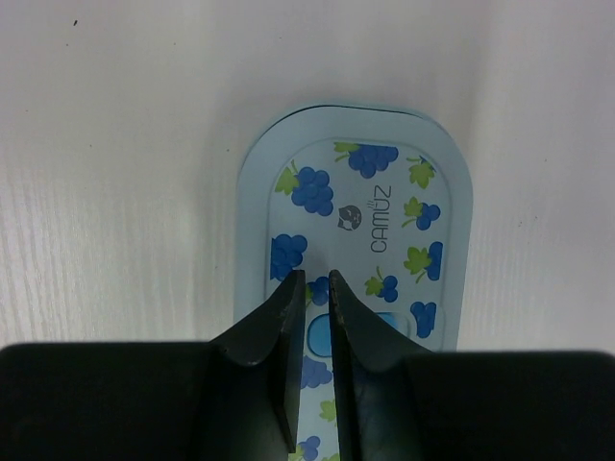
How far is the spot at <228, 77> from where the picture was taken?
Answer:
The depth is 6.9 inches.
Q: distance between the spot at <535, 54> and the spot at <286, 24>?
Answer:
The distance is about 5.5 inches.
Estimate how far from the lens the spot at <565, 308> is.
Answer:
Close to 9.7 inches.
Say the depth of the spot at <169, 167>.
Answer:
It's roughly 7.0 inches from the lens.
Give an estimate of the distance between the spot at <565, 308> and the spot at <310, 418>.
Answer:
About 7.5 inches apart.
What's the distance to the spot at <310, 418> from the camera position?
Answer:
6.4 inches, roughly.
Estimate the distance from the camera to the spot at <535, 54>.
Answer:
8.1 inches or so.
